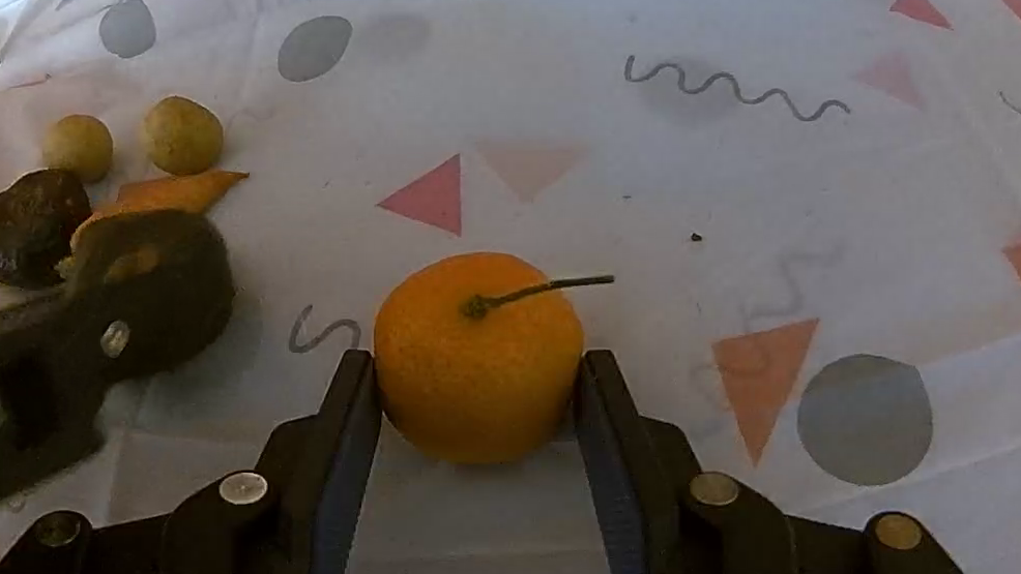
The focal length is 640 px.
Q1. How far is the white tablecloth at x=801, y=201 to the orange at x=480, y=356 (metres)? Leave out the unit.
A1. 0.093

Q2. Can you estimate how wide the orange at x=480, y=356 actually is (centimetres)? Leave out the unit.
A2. 3.7

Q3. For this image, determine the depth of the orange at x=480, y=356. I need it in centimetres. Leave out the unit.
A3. 10.4

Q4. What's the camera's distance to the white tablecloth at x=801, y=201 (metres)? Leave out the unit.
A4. 0.144

